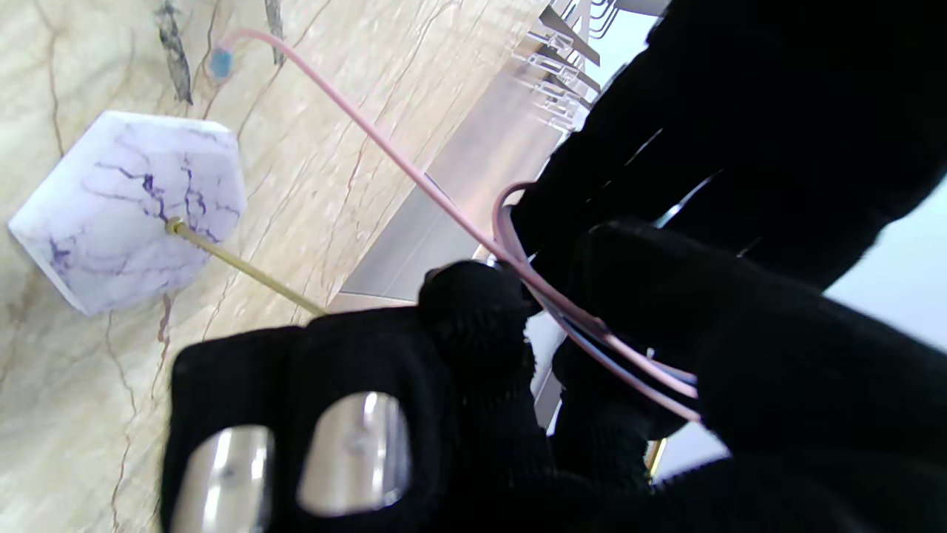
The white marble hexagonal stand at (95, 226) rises 1.6 cm from the table.
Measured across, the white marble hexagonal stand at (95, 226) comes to 9.1 cm.
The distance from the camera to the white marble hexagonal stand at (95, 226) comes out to 14.9 cm.
